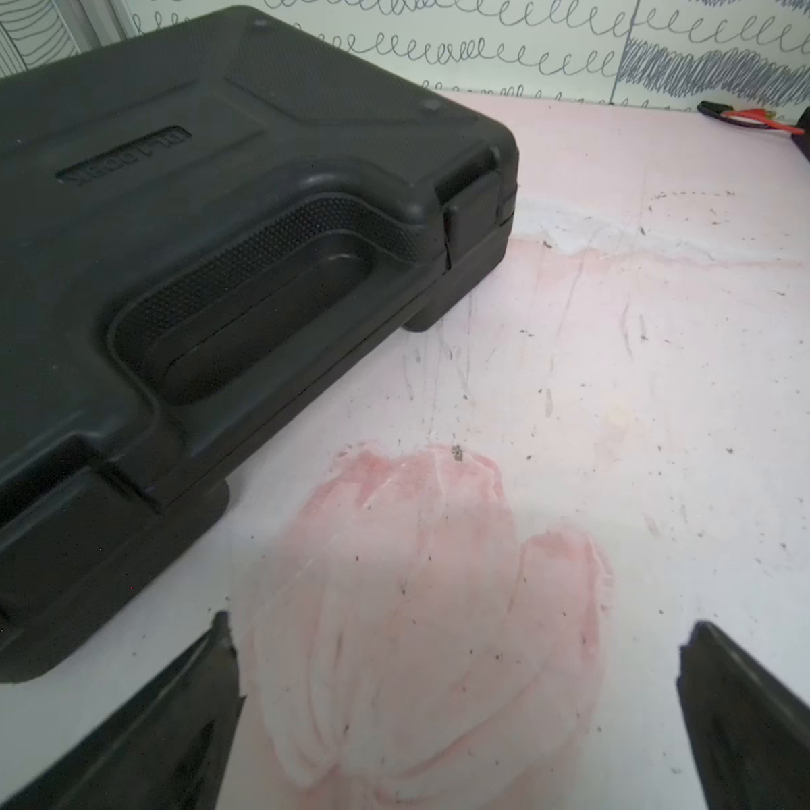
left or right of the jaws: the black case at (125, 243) Looks like left.
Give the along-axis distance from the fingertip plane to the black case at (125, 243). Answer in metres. Approximately 0.076 metres.
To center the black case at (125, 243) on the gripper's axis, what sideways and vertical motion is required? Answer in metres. Go 0.099 metres left and 0.065 metres up.
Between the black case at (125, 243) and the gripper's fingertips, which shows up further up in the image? The black case at (125, 243) is further up in the image.
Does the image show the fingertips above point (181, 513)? No.
